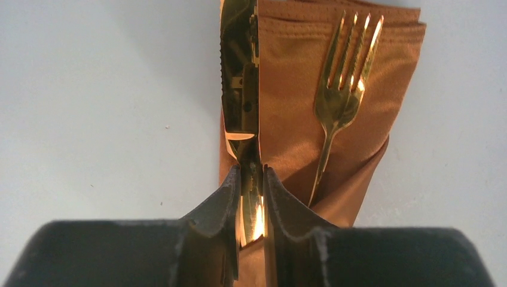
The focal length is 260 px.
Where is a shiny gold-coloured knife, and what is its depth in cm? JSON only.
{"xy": [238, 22], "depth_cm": 11.1}
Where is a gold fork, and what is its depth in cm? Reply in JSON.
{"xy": [340, 91], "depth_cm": 13.6}
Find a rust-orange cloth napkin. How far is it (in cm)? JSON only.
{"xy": [298, 23], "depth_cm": 12.8}
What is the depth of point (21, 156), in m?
0.193
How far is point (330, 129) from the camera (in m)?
0.146
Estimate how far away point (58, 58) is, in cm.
16.4
